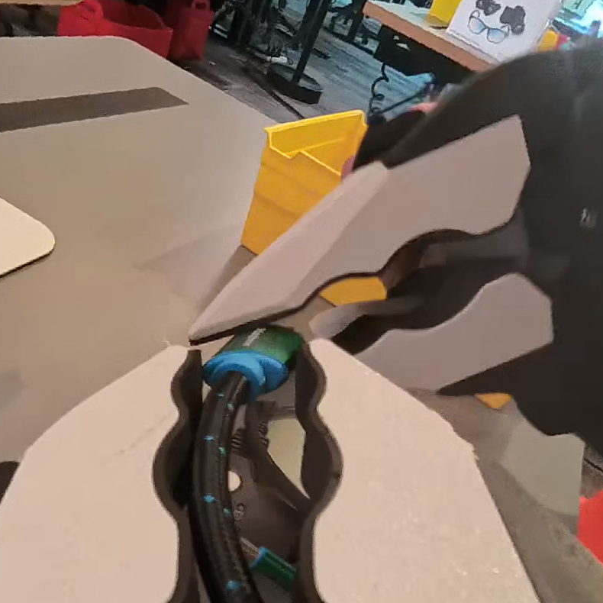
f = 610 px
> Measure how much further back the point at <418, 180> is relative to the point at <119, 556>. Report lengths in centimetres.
9.5 cm.
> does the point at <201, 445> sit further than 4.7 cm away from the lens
Yep.
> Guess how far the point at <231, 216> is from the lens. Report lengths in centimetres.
61.1 cm.
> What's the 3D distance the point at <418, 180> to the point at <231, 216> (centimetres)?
45.9 cm.
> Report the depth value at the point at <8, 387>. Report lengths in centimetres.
32.1 cm.
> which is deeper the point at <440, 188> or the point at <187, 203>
The point at <187, 203>.
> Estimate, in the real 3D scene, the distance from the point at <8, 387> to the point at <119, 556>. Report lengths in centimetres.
28.7 cm.
